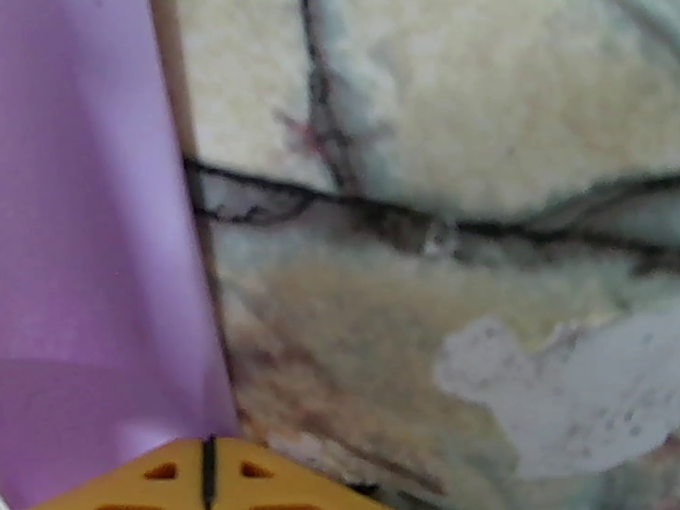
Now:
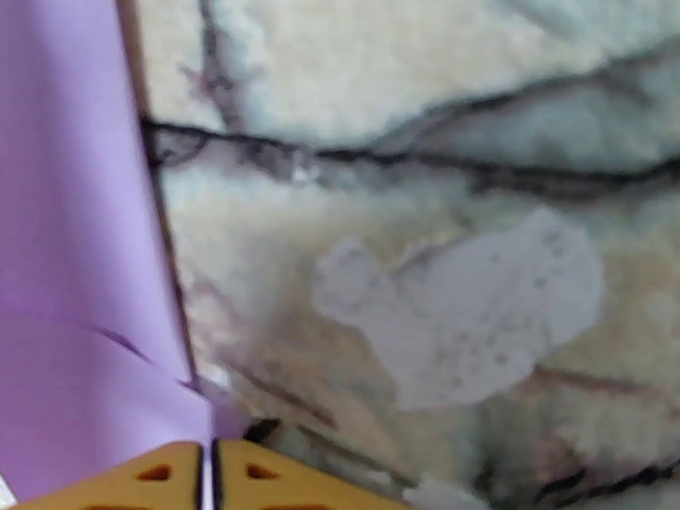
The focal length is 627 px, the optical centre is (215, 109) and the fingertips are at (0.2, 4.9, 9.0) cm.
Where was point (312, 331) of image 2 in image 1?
[429, 406]
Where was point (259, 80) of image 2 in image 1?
[386, 139]
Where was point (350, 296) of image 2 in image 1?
[479, 374]
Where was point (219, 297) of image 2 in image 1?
[315, 367]
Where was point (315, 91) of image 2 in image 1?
[459, 156]
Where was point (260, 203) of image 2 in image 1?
[378, 274]
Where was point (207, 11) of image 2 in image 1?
[317, 50]
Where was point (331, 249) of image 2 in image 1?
[464, 327]
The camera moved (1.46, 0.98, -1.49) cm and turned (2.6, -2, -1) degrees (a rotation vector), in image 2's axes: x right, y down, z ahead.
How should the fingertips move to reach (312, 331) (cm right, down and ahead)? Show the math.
In image 1: (429, 406)
Lens distortion: too large to triangulate
Depth by eye ≈ 7.7 cm
Right of the camera ≈ 1.3 cm
Down from the camera ≈ 2.9 cm
From the fingertips = (right, down, depth) − fingertips = (1.3, 2.9, 7.7) − (0.2, 4.9, 9.0) = (1.1, -2.0, -1.3) cm
Would closing now pinch that exact spot? no
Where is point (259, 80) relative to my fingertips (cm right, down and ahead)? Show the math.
In image 1: (386, 139)
Lens distortion: small
Without the rotation = (386, 139) rotated by (-2.6, 2, 1) degrees = (410, 171)
Disparity in x = 410 − 259 = 151 px
Pixels from centre = 410 − 215 = 195 px
Depth = (focal length × move right − pixels from centre × move ahead) / disparity = (627 × 1.46 − 195 × (-1.49)) / 151 = (915.42 − (-290.55)) / 151 = 1205.97 / 151 = 8.0 cm
Right of the camera = (x − centre x) × depth / focal length = (259 − 215) × 8.0 / 627 = 0.6 cm
Down from the camera = (y − centre y) × depth / focal length = (80 − 109) × 8.0 / 627 = -0.4 cm
From the fingertips = (right, down, depth) − fingertips = (0.6, -0.4, 8.0) − (0.2, 4.9, 9.0) = (0.4, -5.3, -1.0) cm
Would closing now pinch that exact spot? no
